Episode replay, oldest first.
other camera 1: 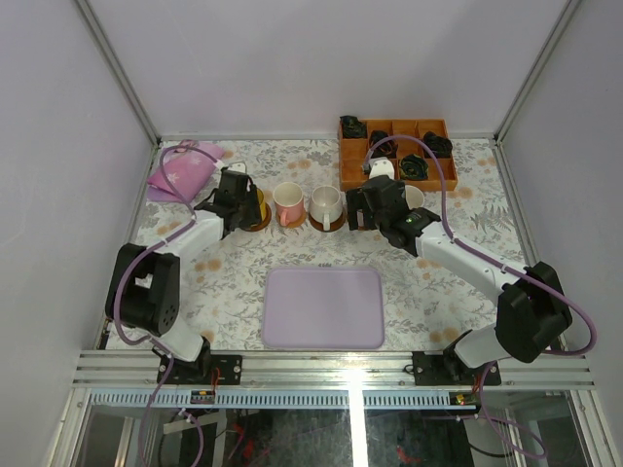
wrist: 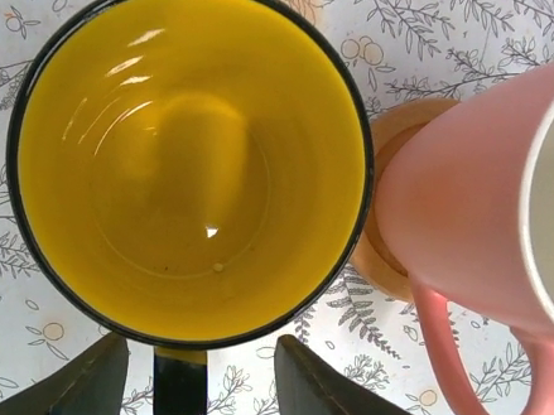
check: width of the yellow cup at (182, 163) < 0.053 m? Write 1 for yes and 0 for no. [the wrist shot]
0
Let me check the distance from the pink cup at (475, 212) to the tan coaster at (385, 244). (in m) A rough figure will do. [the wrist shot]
Roughly 0.08 m.
